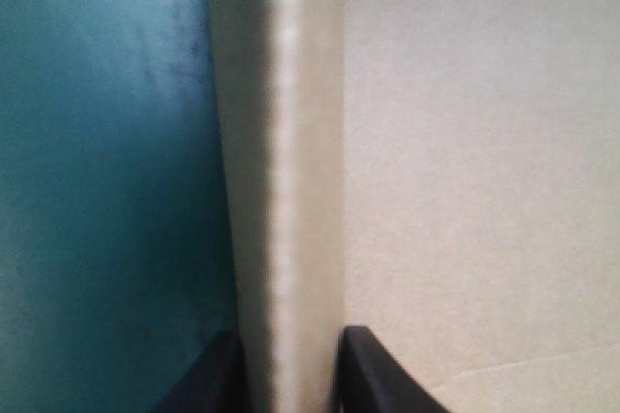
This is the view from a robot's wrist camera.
### Is the arm lined up on the teal-green cover seen at <93, 270>, give or take 32 millimeters? Yes or no?
no

### Depth of the teal-green cover seen at <93, 270> from the viewer?
168 millimeters

